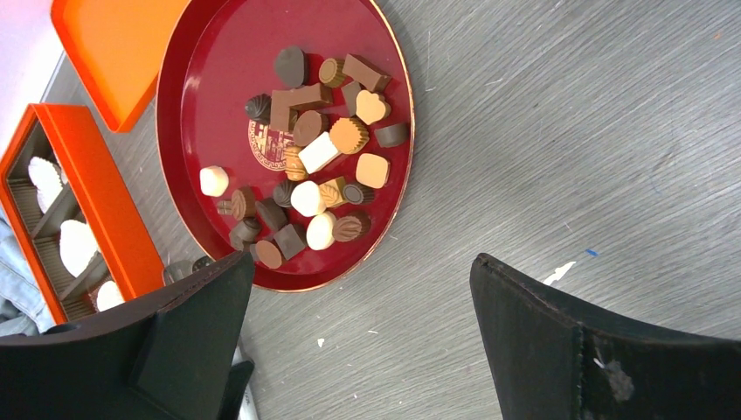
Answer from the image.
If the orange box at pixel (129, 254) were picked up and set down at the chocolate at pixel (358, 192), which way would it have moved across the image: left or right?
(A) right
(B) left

A

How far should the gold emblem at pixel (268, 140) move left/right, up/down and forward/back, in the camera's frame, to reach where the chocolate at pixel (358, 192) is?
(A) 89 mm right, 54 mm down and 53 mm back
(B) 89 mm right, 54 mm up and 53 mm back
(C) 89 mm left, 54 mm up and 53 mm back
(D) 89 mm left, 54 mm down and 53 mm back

A

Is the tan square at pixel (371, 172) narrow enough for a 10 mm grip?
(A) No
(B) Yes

A

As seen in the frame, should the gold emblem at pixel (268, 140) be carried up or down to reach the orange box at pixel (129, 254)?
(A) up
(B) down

B

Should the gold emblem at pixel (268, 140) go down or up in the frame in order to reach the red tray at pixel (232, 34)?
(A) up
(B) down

A

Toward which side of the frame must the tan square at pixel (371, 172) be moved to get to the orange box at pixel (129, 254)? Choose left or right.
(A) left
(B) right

A

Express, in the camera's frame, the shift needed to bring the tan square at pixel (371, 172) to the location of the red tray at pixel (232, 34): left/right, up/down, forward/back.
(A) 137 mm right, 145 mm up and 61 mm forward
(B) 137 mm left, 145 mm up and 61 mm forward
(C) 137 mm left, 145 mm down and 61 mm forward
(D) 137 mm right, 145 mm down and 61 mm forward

B

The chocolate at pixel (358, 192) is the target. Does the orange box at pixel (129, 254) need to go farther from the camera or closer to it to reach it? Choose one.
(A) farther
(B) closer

B

